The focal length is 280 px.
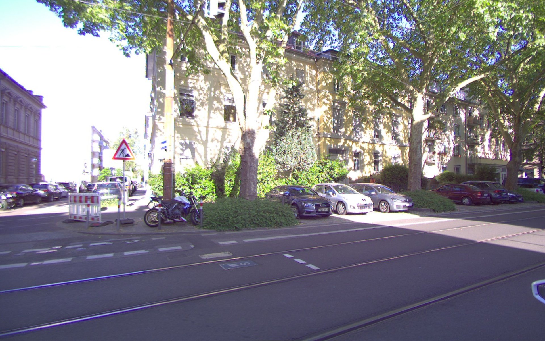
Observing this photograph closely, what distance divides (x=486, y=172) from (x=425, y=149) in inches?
336

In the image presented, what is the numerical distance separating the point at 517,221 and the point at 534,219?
142 centimetres

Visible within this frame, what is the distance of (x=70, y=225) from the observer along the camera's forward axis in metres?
9.48

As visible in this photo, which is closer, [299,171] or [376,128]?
[299,171]

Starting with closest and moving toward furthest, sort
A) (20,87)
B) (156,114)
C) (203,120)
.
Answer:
(156,114), (203,120), (20,87)

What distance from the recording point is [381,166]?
1246 inches

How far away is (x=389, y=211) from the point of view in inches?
556

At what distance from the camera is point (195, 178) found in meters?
16.9

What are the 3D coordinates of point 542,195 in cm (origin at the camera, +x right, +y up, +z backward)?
(2133, -176, -2228)

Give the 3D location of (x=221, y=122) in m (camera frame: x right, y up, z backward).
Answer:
(-4.18, 3.76, -22.11)

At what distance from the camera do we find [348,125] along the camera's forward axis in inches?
1108

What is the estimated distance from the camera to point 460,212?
1419cm

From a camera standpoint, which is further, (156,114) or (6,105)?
(6,105)

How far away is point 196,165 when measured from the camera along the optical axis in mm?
17173

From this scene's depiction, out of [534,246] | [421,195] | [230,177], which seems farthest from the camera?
[230,177]

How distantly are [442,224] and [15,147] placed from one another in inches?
1415

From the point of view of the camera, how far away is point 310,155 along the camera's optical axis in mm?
20910

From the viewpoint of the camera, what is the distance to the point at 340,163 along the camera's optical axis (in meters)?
24.2

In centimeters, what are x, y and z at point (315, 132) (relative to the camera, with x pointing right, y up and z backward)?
(394, 364, -2670)

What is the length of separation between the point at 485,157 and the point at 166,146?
50542 millimetres

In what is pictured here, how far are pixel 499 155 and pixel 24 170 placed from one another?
218ft

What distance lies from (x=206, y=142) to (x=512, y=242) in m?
18.7

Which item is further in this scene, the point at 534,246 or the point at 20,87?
the point at 20,87
